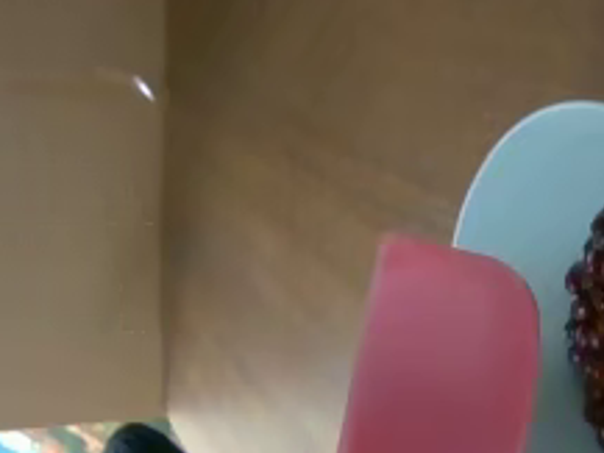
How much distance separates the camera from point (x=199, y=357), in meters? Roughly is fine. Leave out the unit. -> 0.93
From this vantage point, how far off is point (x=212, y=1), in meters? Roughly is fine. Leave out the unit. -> 0.82
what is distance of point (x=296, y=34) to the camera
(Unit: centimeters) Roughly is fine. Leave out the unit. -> 64
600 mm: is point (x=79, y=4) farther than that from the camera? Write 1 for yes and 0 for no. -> 1
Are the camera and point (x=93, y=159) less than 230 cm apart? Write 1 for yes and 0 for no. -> 1
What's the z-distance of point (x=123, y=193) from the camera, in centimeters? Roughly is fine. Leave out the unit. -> 103
